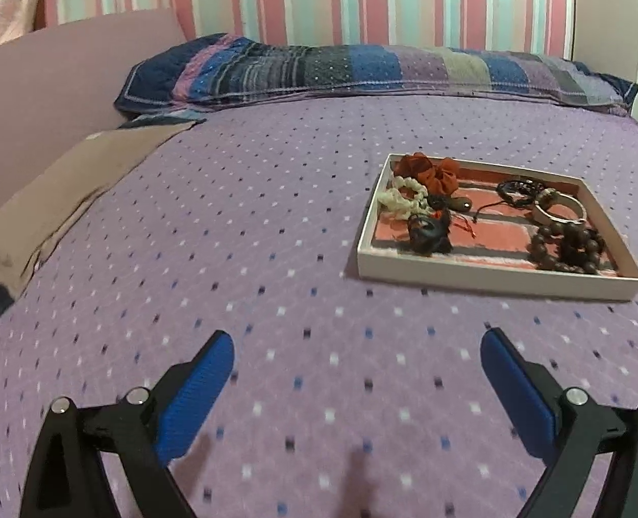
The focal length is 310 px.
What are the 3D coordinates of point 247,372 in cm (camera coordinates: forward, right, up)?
(24.3, -6.0, -9.4)

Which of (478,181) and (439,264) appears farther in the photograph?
(478,181)

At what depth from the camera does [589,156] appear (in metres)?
0.492

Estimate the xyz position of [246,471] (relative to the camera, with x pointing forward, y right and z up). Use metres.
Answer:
(0.179, -0.054, -0.148)

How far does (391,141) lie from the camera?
585 mm

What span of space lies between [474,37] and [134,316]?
181.8 centimetres

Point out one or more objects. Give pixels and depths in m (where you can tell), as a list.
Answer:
- brown bead bracelet (567, 248)
- shallow white tray (498, 284): 0.267 m
- cream bracelet (403, 199)
- striped pillow (381, 71): 0.892 m
- white bangle (559, 207)
- tan folded cloth (74, 196)

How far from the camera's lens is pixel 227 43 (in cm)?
122.6

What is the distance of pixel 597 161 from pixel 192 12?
196.1 centimetres

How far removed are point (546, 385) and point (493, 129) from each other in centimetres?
73.7

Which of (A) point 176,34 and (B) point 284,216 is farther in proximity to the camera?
(A) point 176,34

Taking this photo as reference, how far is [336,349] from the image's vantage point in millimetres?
254

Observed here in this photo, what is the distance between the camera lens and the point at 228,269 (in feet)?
1.137

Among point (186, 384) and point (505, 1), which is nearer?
point (186, 384)

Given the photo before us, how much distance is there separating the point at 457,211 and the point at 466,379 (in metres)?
0.242

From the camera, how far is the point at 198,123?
2.853 ft

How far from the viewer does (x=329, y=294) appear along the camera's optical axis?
0.305 metres

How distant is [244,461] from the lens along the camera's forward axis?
0.609ft
